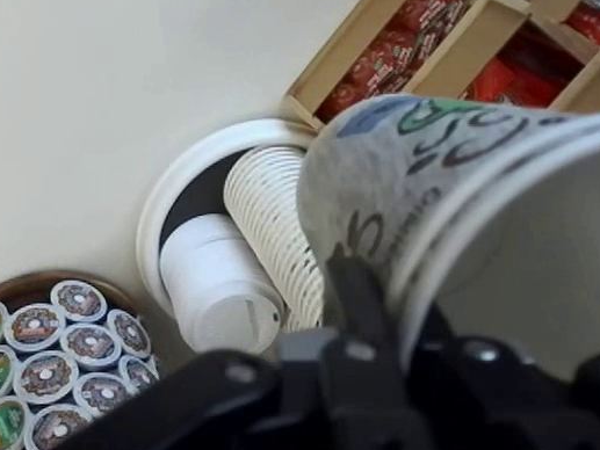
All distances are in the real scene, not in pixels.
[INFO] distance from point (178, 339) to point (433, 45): 36 centimeters
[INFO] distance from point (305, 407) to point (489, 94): 54 centimeters
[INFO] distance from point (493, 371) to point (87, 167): 65 centimeters
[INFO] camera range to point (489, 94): 63 centimeters
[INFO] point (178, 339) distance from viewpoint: 82 centimeters
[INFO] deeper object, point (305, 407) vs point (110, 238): point (110, 238)
